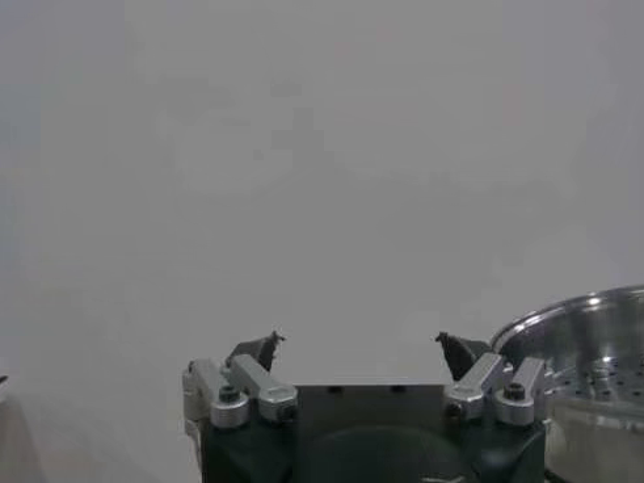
What depth does the camera see the surface at (x=173, y=213) at? Give it in millimeters. Leave out the unit.

604

What's the distance between the surface at (x=180, y=185) and the surface at (x=0, y=406)? Give it in millimeters. Leave out the unit.

428

Find the depth of the surface at (x=168, y=154). Give it in millimeters. Leave out the unit.

595

What's the depth of the surface at (x=0, y=406) in this frame? Give it in millimeters. Leave out the unit.

646

Less than 400mm between the lens and the surface at (x=493, y=218)?

Nope.

i need the depth for the surface at (x=180, y=185)
Give it in millimeters. Leave out the unit.

599

I'd like the distance from the camera to the surface at (x=154, y=274). Give it in millimeters. Leave out the unit.

614

Report the point-to-point distance between the surface at (x=154, y=274) and the surface at (x=493, y=218). Give it in millimeters. Leave out the unit.

478

